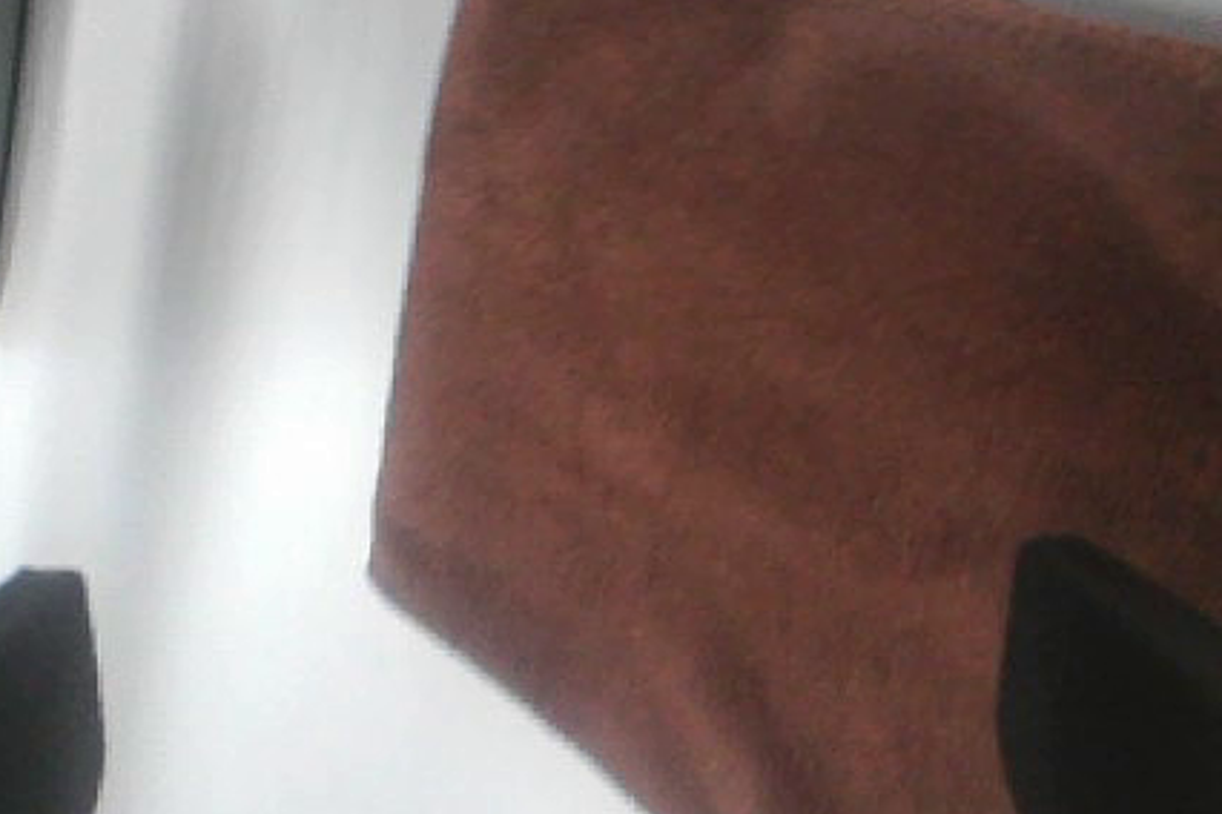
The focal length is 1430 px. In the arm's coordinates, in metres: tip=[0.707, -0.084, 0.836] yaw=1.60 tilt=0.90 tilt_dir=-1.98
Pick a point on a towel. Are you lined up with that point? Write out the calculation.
Towel: at (876, 480)
Where the gripper would land, going straight down: (905, 566)
Offset right in the image: about -0.005 m
Offset up in the image: about 0.008 m
Image right, in the arm's axes = (cos(yaw), sin(yaw)) = (cos(1.60), sin(1.60)) = (-0.029, 1.000)
Image up, in the arm's axes = (-sin(yaw), cos(yaw)) = (-1.000, -0.029)
Move = offset right * image right + offset up * image up = -0.005 * (-0.029, 1.000) + 0.008 * (-1.000, -0.029) = (-0.008, -0.005) m
Target = tip + move = (0.707, -0.084) + (-0.008, -0.005) = (0.699, -0.089) m
Distance to move = sqrt((-0.008)^2 + (-0.005)^2) = 0.009 m
Lined up (within 0.02 m)? 0.009 < 0.02, so yes
